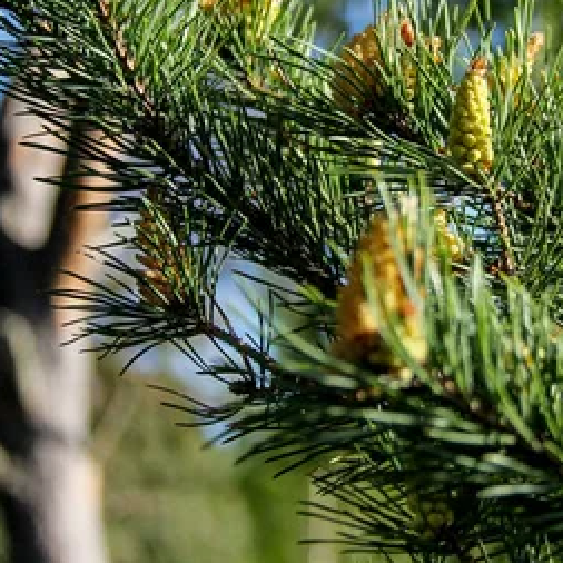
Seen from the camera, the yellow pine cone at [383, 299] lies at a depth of 15.9 in.
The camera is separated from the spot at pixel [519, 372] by 16.2 in.
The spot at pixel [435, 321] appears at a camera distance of 16.2 in.
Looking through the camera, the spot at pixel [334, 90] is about 18.0 in away.
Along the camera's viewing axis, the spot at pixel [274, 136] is 18.1 in out.
